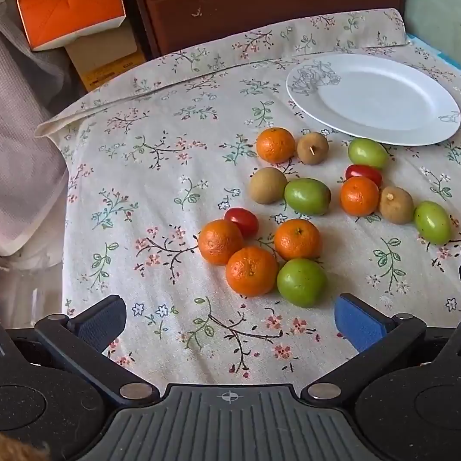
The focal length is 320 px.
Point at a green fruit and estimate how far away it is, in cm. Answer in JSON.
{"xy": [301, 280], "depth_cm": 18.5}
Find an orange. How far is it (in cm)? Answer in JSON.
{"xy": [253, 267], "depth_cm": 19.4}
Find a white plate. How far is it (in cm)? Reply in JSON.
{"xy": [382, 100], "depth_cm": 31.7}
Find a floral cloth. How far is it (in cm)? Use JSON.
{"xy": [157, 148], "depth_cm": 32.0}
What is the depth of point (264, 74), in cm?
38.5
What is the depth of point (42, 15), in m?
0.37
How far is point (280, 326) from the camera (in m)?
0.20
